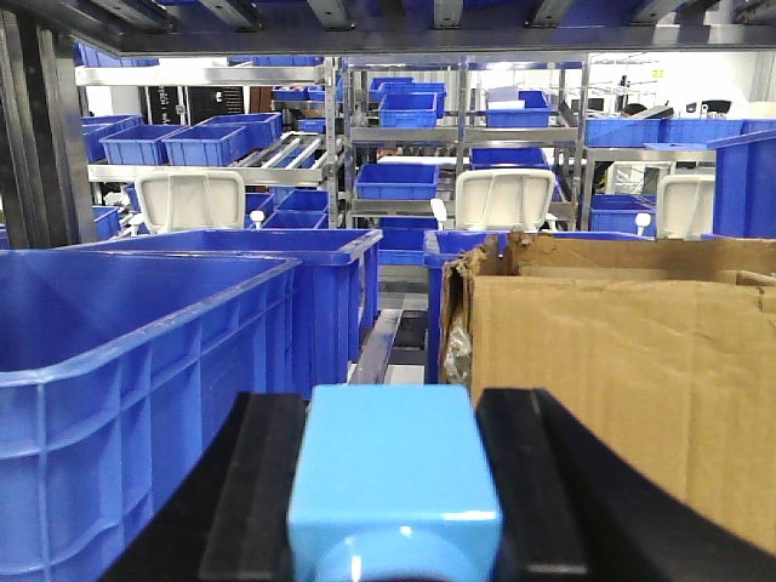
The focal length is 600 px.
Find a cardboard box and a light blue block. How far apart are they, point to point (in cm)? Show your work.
Cardboard box: at (650, 336), depth ~ 29.6 cm
Light blue block: at (394, 500), depth ~ 8.3 cm
Difference across the image ~ 12.7 cm
Depth difference = 29.6 - 8.3 = 21.3 cm
Distance = sqrt(difference across the image**2 + depth difference**2) = sqrt(12.7**2 + 21.3**2) = 24.8 cm
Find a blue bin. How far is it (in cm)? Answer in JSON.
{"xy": [130, 352], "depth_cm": 26.6}
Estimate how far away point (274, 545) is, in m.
0.074
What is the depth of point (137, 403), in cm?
28.2
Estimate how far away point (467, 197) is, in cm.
216.3
